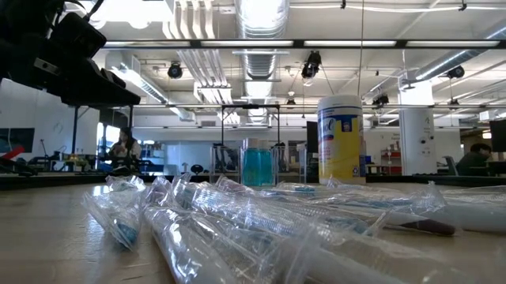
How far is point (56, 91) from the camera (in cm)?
33.8
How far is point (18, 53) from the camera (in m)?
0.26
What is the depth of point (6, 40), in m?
0.34
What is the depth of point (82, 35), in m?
0.35
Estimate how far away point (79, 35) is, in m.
0.35
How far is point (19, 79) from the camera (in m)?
0.26
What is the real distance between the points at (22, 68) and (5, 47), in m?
0.12
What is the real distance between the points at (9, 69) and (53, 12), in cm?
16.3
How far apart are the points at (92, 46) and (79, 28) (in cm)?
4.3
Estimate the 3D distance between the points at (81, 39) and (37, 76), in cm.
8.6
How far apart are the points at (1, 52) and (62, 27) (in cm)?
8.1
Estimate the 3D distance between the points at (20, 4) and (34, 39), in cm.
13.1
